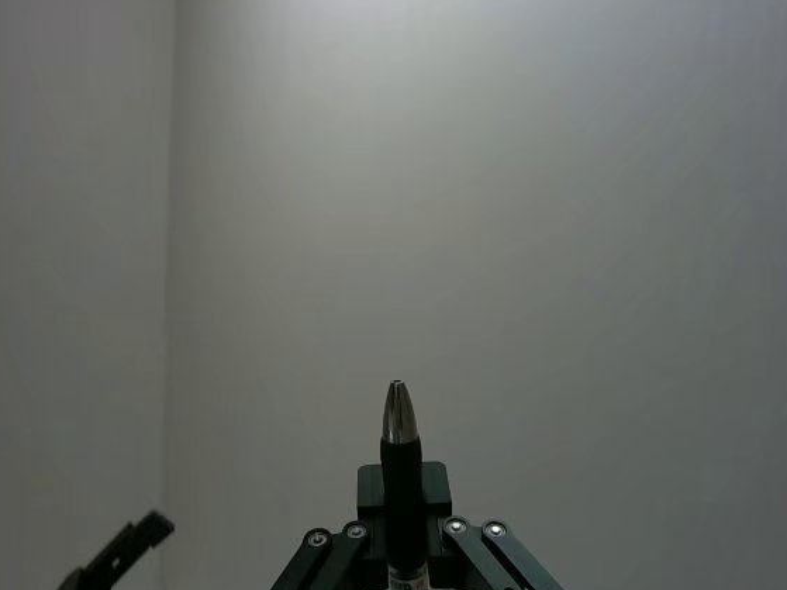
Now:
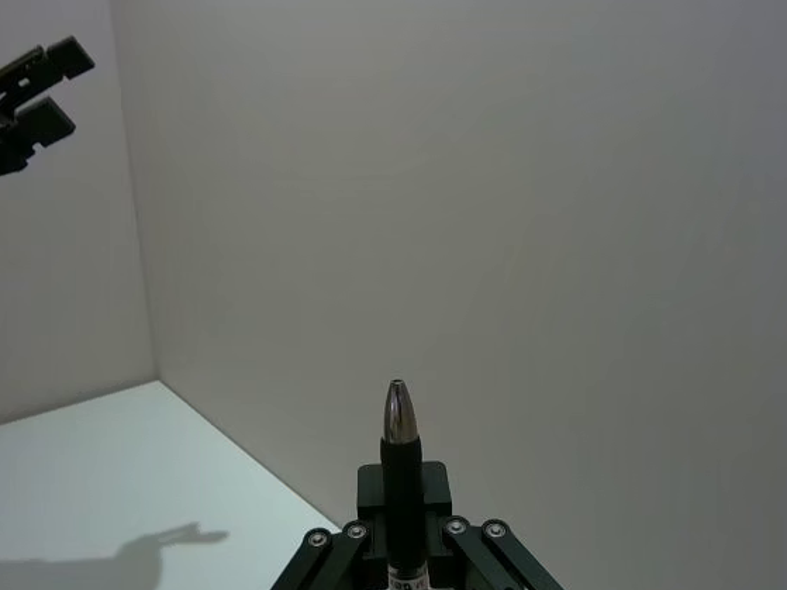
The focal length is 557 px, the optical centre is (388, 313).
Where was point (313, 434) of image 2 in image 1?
out of view
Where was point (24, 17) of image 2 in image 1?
[103, 305]
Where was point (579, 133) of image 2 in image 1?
[539, 524]
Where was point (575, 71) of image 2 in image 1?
[534, 481]
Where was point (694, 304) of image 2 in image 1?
out of view
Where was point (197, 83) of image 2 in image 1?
[239, 375]
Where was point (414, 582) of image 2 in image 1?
moved
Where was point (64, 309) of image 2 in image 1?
[88, 544]
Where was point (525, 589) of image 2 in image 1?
on the gripper
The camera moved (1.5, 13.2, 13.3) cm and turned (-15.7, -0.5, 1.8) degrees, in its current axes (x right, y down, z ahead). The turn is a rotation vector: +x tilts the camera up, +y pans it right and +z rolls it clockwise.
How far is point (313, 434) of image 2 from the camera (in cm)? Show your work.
In image 1: out of view, so can't triangulate
Estimated depth ≈ 58.3 cm
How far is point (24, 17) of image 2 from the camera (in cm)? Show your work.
In image 1: (103, 305)
Lens distortion: small
With the camera's turn undone = (103, 305) rotated by (15.7, 0.5, -1.8) degrees = (95, 158)
Parallax in y = 158 − 17 = 141 px
Pixels from centre = 158 − 313 = -155 px
Depth = (focal length × move down − pixels from centre × move ahead) / parallax = (557 × 13.2 − (-155) × 13.3) / 141 = (7352.4 − (-2061.5)) / 141 = 9413.9 / 141 = 66.8 cm
